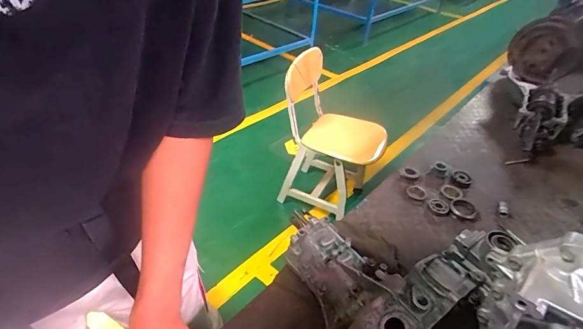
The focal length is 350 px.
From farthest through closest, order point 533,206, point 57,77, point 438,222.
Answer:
1. point 533,206
2. point 438,222
3. point 57,77

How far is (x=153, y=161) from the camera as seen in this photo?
40.8cm

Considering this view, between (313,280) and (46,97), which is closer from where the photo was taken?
(46,97)

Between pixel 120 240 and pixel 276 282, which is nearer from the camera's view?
pixel 120 240

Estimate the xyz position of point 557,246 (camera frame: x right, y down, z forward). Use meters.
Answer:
(0.360, 0.111, 0.481)

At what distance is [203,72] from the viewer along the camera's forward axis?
36.0cm

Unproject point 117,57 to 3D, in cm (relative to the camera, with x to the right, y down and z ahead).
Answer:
(-14.0, -8.6, 28.6)

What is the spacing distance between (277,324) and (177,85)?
0.507m

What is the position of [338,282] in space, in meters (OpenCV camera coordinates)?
(0.091, 0.228, 0.689)

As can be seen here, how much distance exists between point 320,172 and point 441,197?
1.125 metres

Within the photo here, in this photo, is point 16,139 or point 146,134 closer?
point 16,139

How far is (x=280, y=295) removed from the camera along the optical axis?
0.717 metres

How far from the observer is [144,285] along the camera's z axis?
0.418 meters

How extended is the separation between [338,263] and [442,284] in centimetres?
18.8

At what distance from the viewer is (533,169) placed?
1.194 metres

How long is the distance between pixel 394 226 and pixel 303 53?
99.2 centimetres

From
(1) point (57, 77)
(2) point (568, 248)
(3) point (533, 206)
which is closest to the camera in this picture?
(1) point (57, 77)

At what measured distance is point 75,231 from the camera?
1.446ft

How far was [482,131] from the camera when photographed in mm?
1444

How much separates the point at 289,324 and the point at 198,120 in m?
0.456

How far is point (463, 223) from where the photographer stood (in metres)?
0.924

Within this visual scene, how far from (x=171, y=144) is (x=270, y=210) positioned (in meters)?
1.685

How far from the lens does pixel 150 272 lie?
0.419 m
